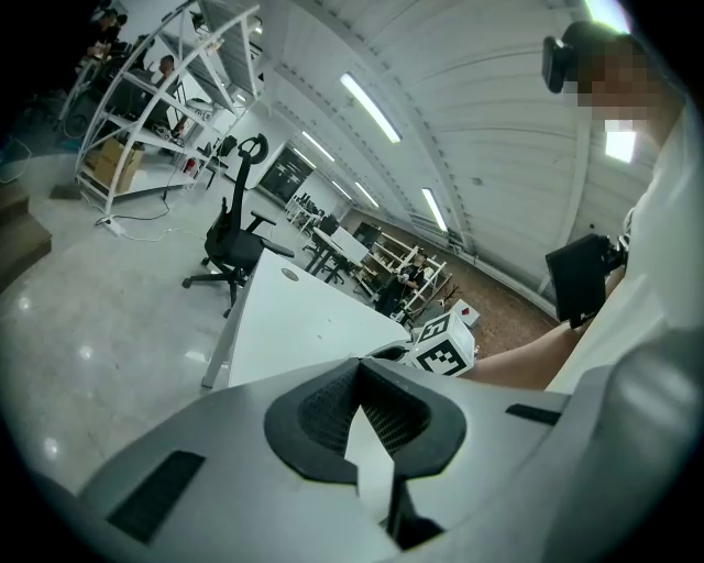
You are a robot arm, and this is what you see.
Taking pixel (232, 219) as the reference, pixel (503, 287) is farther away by 2.31 metres.
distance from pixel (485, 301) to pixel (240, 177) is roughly 4.49 metres
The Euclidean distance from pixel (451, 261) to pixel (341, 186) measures 4.21 metres.
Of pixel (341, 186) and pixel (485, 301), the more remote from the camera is pixel (341, 186).
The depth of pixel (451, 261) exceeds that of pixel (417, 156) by 1.67 metres.
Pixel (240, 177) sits 0.66 metres from the camera.
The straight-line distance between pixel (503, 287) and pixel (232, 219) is 4.69 metres.
